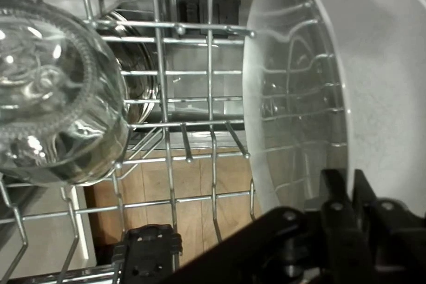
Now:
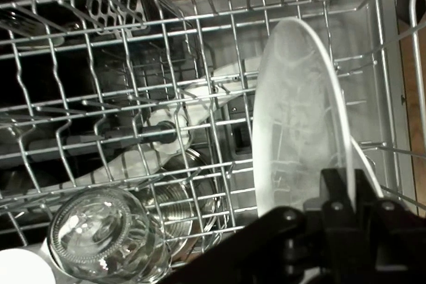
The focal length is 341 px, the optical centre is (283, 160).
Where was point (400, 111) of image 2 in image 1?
hidden
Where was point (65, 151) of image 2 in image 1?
out of view
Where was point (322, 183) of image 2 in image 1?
on the gripper
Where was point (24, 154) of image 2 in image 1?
out of view
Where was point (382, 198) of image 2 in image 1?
on the gripper
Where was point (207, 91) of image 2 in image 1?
out of view
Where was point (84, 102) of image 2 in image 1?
out of view
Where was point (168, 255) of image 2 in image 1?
[126, 148]
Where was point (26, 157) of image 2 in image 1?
out of view
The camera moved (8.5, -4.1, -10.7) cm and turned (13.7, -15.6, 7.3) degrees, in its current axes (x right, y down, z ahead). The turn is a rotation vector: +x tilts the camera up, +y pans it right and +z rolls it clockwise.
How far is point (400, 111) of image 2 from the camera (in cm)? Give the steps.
Match in image 1: hidden, so can't triangulate
Depth ≈ 80.8 cm
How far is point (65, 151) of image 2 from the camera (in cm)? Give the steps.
Match in image 1: out of view, so can't triangulate
Depth ≈ 38.7 cm
